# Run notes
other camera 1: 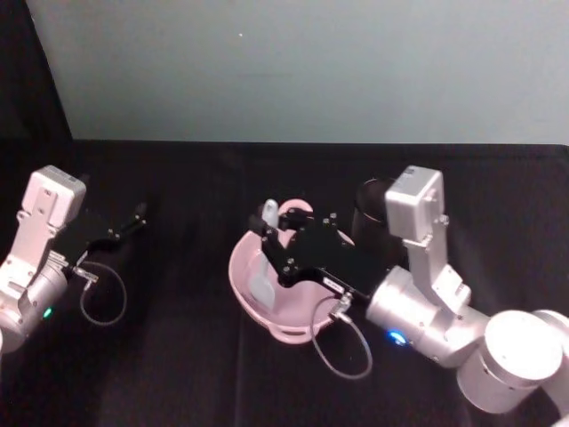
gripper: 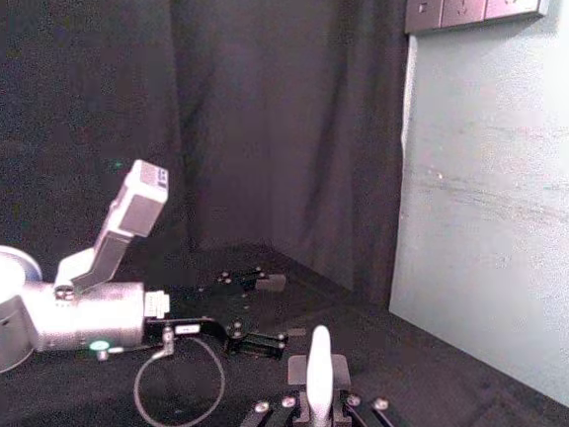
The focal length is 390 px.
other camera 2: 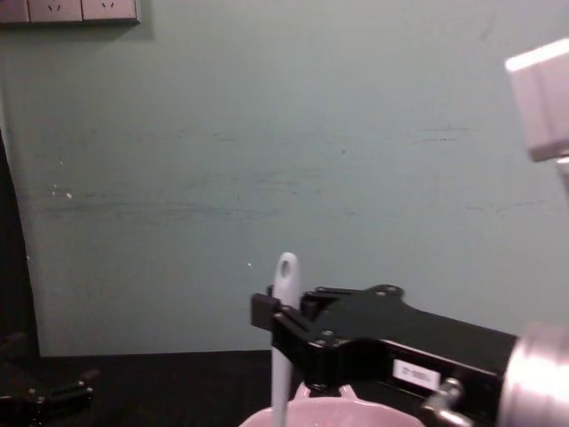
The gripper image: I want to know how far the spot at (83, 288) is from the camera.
Somewhere near 32.1 centimeters.
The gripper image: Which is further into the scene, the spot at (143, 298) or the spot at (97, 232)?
The spot at (97, 232) sits farther back.
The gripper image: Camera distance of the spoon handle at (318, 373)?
About 13.6 centimeters from the camera.
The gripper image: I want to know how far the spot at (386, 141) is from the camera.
88.3 centimeters.
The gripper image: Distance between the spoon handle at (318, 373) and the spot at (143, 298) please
That's roughly 26.3 centimeters.
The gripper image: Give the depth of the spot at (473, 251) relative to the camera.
Approximately 80.7 centimeters.
